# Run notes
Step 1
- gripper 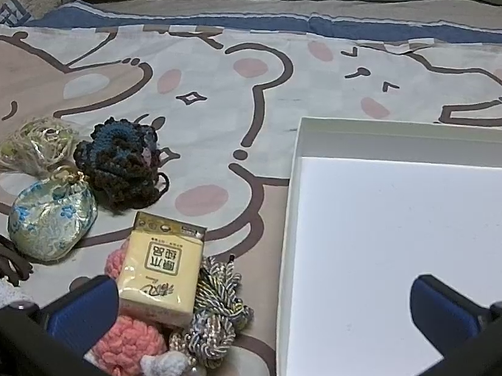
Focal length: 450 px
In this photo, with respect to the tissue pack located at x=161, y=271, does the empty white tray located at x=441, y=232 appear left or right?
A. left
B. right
B

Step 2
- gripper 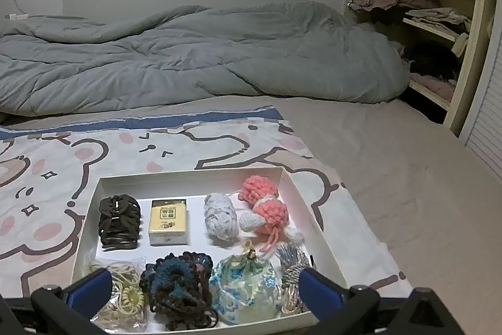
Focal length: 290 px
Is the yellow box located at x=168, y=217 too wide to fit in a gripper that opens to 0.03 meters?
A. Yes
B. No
A

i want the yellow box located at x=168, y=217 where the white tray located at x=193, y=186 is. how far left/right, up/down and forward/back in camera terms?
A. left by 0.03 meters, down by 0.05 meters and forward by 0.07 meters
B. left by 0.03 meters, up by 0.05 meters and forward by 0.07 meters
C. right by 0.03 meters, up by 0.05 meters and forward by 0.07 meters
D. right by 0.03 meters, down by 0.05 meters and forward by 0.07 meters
C

